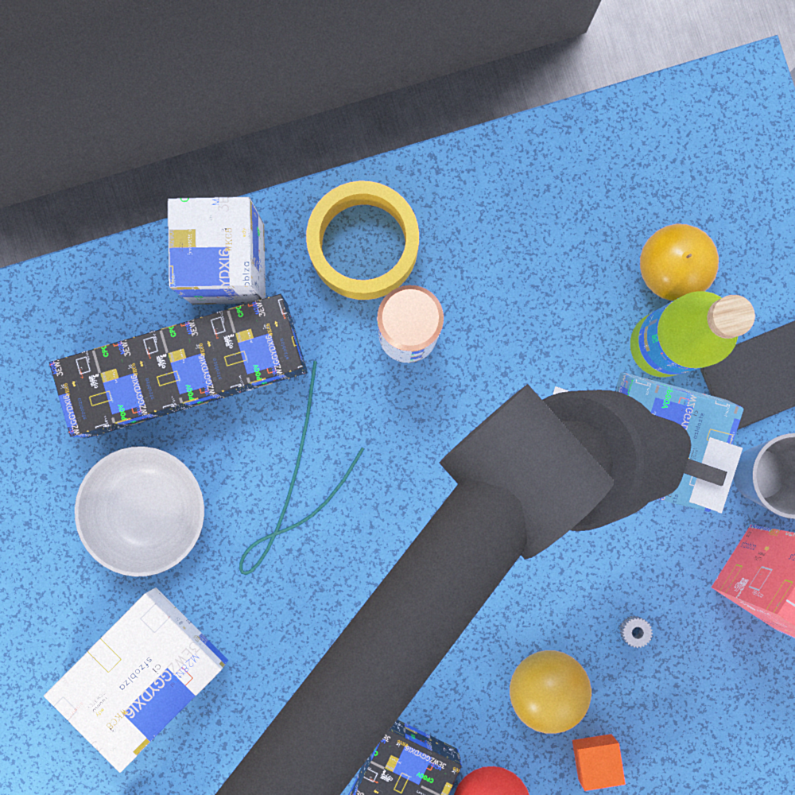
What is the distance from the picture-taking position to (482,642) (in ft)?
3.631

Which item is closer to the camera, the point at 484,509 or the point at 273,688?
the point at 484,509

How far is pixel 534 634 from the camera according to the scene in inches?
43.60

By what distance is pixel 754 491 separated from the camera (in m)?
1.028

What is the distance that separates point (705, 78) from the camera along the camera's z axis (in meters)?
1.132

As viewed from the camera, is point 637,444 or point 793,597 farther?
point 793,597

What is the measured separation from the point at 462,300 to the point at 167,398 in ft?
0.916

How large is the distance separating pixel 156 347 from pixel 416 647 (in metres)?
0.585

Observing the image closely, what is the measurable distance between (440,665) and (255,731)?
17.5 cm

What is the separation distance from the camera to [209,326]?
3.443 feet

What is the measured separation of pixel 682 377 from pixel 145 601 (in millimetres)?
515

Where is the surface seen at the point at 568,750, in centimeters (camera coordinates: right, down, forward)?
(15.3, 31.5, 110.3)

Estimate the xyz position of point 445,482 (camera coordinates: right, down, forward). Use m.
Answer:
(0.043, 0.077, 1.113)

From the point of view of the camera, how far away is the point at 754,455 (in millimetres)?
1032

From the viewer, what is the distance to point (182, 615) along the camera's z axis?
109.9 cm

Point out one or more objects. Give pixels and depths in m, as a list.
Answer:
- ball [550,692]: 1.036 m
- bowl [139,511]: 1.106 m

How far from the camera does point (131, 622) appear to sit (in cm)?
105.5

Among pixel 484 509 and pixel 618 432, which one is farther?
pixel 618 432
